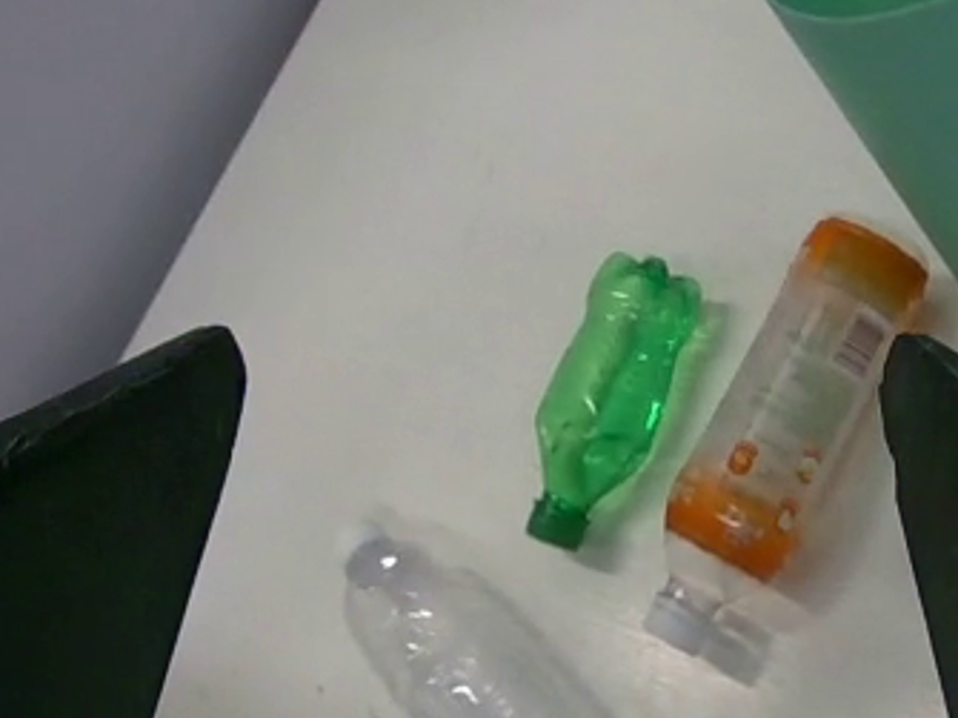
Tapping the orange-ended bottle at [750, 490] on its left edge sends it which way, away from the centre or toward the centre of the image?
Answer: away from the centre
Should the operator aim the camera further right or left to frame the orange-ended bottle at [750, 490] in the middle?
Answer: right
